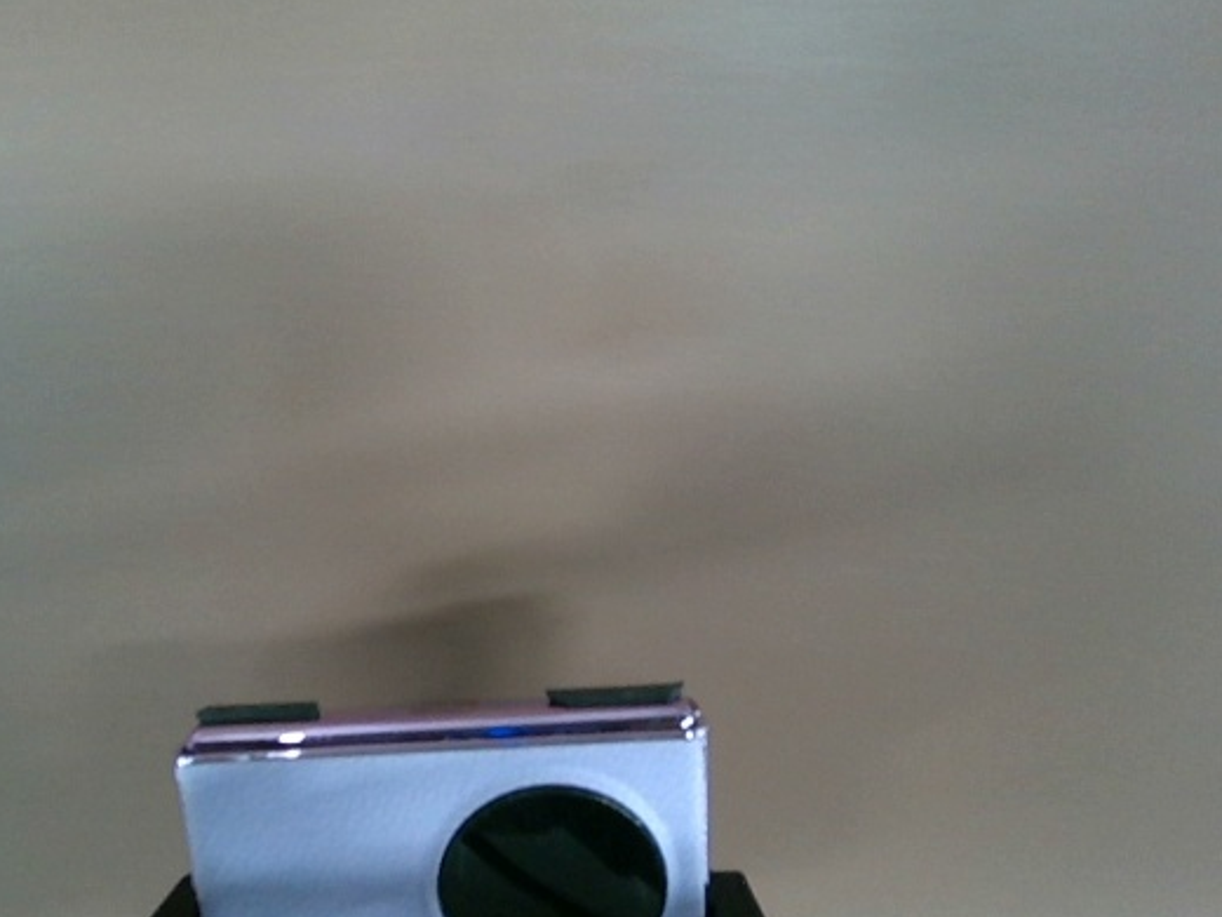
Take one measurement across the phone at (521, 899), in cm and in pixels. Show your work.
True span ≈ 7.3 cm
Edge pixels: (200, 905), (703, 896)
Span in pixels = √((703 − 200)² + (905 − 896)²) = 503 px
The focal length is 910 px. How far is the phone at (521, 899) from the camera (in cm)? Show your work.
Depth = focal length × true span ÷ span in pixels = 910 × 7.3 ÷ 503 = 13.2 cm
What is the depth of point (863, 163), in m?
0.157
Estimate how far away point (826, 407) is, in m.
0.174
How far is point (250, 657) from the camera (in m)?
0.180
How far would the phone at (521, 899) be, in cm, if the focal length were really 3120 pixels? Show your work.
Depth = focal length × true span ÷ span in pixels = 3120 × 7.3 ÷ 503 = 45.3 cm
